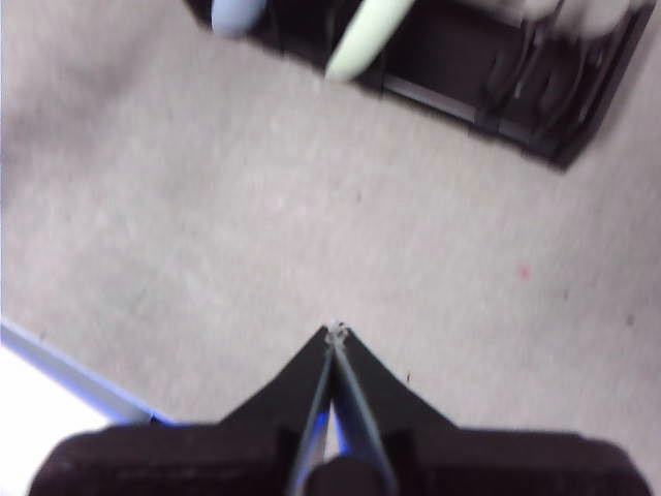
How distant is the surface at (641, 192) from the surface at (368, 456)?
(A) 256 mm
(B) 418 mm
(B) 418 mm

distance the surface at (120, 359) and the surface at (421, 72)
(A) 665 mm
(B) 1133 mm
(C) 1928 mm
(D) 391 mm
(D) 391 mm

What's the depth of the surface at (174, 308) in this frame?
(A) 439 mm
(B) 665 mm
(A) 439 mm

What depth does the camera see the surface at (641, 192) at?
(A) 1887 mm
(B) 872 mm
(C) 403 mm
(C) 403 mm

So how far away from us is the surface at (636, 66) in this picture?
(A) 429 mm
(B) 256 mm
(A) 429 mm

